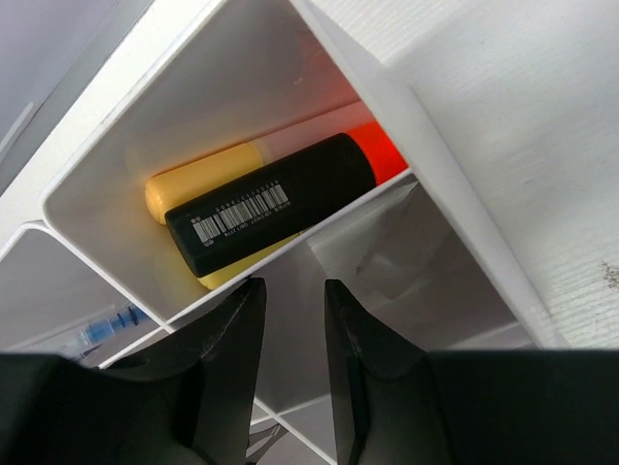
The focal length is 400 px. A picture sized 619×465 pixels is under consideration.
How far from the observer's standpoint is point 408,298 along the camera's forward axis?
0.702ft

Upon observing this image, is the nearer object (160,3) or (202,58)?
(202,58)

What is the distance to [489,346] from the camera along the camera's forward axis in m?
0.20

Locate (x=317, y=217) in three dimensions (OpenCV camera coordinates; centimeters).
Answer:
(0.3, -0.5, 14.0)

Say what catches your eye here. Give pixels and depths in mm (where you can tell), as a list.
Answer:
- white compartment block (430,161)
- black-bodied marker (278,201): 134 mm
- yellow marker (196,180): 135 mm

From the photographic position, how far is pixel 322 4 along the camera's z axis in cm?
20.2

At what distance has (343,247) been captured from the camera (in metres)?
0.22

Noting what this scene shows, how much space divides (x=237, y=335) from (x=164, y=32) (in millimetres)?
225

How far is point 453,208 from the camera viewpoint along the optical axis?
0.10 m

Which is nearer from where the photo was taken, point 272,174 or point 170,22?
point 272,174

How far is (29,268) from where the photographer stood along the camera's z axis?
14.5 centimetres

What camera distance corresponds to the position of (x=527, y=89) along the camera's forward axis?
173mm

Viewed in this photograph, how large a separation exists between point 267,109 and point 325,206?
38 millimetres

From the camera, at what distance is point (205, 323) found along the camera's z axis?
9.7cm

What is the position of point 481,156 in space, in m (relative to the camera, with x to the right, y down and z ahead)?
(0.080, -0.035, 0.186)

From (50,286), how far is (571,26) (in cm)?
23.7

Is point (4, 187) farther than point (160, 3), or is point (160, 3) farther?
point (4, 187)

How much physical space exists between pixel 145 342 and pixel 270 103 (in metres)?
0.09
